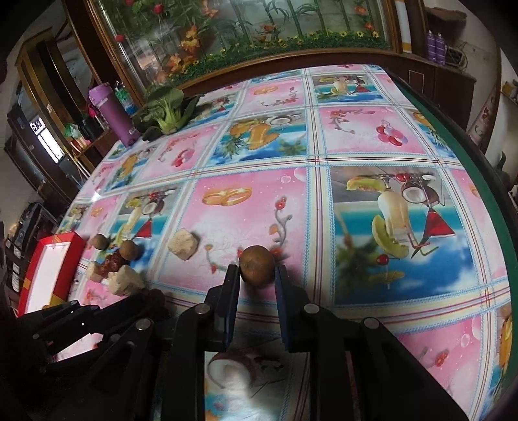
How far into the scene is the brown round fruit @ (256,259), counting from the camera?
Around 117 mm.
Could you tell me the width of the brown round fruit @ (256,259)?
Maybe 22 mm.
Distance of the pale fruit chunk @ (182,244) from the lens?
The camera is 159 mm from the pale fruit chunk @ (182,244).
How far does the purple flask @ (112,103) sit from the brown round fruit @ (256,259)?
Approximately 574 mm.
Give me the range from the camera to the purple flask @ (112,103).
Depth: 365 mm.
